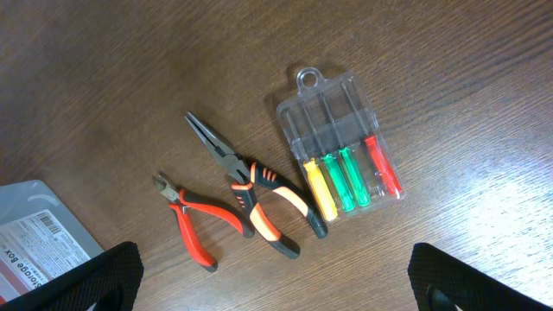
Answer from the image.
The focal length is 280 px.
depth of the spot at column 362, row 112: 9.2 in
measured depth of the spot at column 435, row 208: 9.6 in
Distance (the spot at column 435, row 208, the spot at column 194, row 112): 9.2 in
